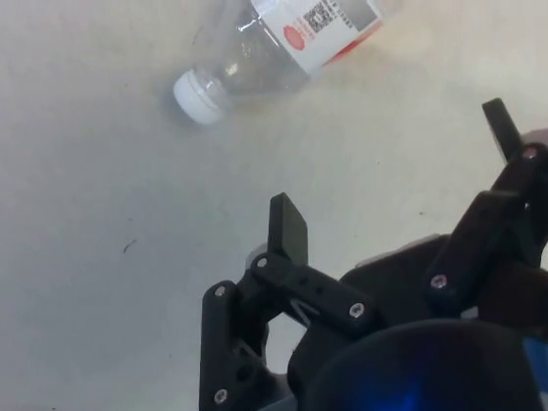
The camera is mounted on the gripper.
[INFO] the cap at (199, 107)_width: 1.7 cm
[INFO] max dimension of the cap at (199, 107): 3.0 cm
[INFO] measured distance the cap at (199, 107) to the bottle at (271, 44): 6.0 cm
